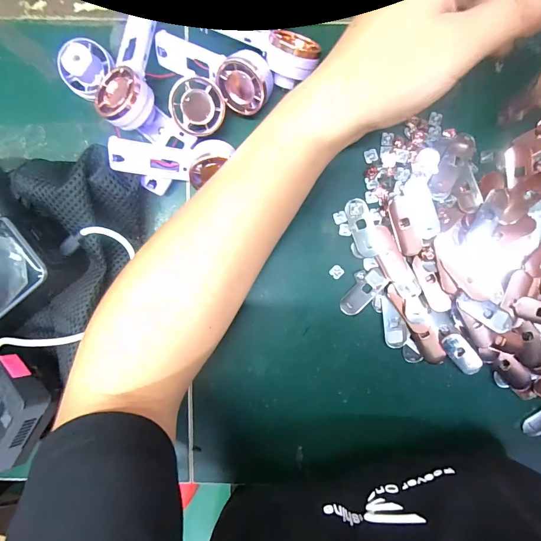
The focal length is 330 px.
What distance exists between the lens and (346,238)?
0.928ft

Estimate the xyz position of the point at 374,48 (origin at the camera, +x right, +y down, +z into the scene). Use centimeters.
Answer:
(5.7, -12.1, 18.0)

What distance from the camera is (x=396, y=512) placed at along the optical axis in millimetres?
195

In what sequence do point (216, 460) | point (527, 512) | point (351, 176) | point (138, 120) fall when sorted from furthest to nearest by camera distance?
1. point (216, 460)
2. point (351, 176)
3. point (138, 120)
4. point (527, 512)

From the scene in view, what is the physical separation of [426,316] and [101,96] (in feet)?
1.022

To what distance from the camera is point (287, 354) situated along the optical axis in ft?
0.976

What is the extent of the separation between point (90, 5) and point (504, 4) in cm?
29.6

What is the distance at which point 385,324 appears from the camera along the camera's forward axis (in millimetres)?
290

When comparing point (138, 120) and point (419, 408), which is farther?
point (419, 408)

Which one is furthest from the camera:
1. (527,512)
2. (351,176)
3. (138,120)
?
(351,176)

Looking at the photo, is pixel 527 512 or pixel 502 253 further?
pixel 502 253

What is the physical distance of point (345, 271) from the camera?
0.287 m

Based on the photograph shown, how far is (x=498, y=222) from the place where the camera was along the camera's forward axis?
0.266 m

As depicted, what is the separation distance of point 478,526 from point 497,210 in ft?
0.710

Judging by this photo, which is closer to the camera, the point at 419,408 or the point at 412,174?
the point at 412,174

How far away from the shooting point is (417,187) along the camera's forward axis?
0.876 ft

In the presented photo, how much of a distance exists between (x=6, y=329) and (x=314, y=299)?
0.863 ft

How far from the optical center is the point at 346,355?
29.8 cm

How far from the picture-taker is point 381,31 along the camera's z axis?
0.586 feet

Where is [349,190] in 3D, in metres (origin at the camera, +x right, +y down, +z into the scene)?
(0.066, -0.067, 0.279)

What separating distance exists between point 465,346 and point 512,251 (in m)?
0.088

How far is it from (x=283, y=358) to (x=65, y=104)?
28.6cm

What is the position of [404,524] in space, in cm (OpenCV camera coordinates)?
(7.6, 14.3, 18.6)
